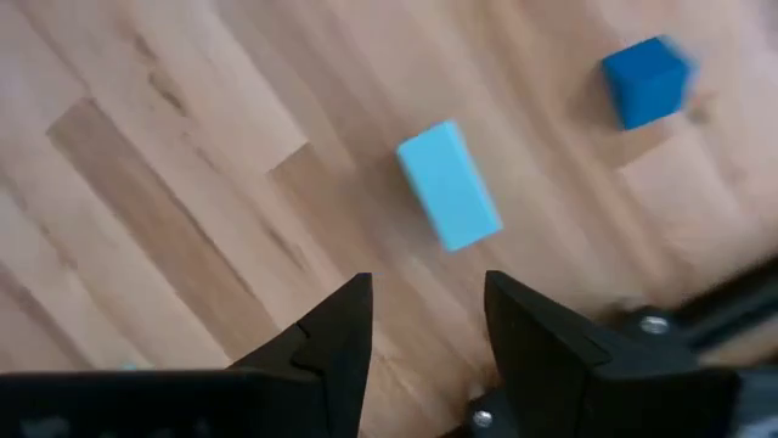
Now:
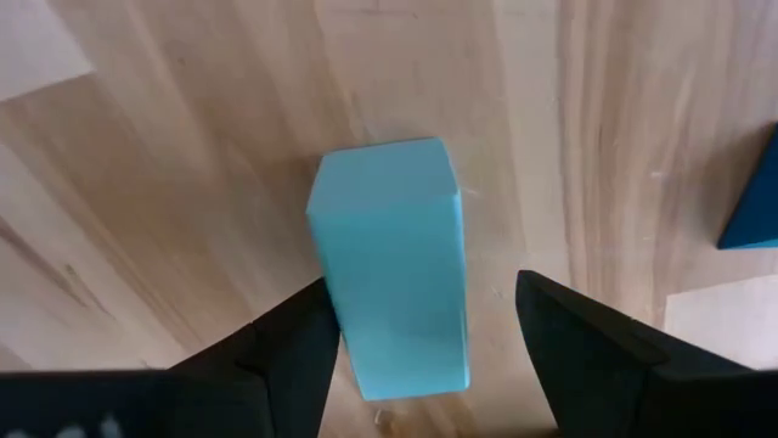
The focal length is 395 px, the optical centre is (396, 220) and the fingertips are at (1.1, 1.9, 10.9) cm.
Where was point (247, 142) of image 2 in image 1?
[367, 153]
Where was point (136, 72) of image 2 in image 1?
[323, 136]
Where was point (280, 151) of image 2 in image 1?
[381, 152]
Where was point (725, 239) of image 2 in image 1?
[627, 122]
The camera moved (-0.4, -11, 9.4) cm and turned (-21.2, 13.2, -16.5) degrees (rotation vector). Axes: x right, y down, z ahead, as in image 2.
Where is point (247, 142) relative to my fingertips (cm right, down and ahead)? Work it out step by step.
Same point in image 1: (367, 153)
Lens distortion: small
Corrected for the turn = (367, 153) rotated by (21.2, -13.2, 16.5) degrees = (309, -43)
Shift in y = -43 − 142 = -185 px
Pixels from centre = -43 − 220 = -263 px
Depth = (focal length × move down − pixels from centre × move ahead) ÷ shift = (395 × (-11) − (-263) × 9.4) ÷ (-185) = (-4345 − (-2472.2)) ÷ (-185) = -1872.8 ÷ (-185) = 10.1 cm
Right of the camera = (x − centre x) × depth ÷ focal length = (247 − 396) × 10.1 ÷ 395 = -3.8 cm
Down from the camera = (y − centre y) × depth ÷ focal length = (142 − 220) × 10.1 ÷ 395 = -2.0 cm
Offset = (right, down, depth) − fingertips = (-3.8, -2.0, 10.1) − (1.1, 1.9, 10.9) = (-4.9, -3.9, -0.8) cm
Between the fingers? no
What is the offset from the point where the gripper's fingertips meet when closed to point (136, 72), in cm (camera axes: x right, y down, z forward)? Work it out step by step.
Same point in image 1: (323, 136)
Lens distortion: small
Corrected for the turn = (323, 136) rotated by (21.2, -13.2, 16.5) degrees = (259, -90)
Shift in y = -90 − 72 = -162 px
Pixels from centre = -90 − 220 = -310 px
Depth = (focal length × move down − pixels from centre × move ahead) ÷ shift = (395 × (-11) − (-310) × 9.4) ÷ (-162) = (-4345 − (-2914)) ÷ (-162) = -1431 ÷ (-162) = 8.8 cm
Right of the camera = (x − centre x) × depth ÷ focal length = (136 − 396) × 8.8 ÷ 395 = -5.8 cm
Down from the camera = (y − centre y) × depth ÷ focal length = (72 − 220) × 8.8 ÷ 395 = -3.3 cm
Offset = (right, down, depth) − fingertips = (-5.8, -3.3, 8.8) − (1.1, 1.9, 10.9) = (-6.9, -5.2, -2.1) cm
Between the fingers? no
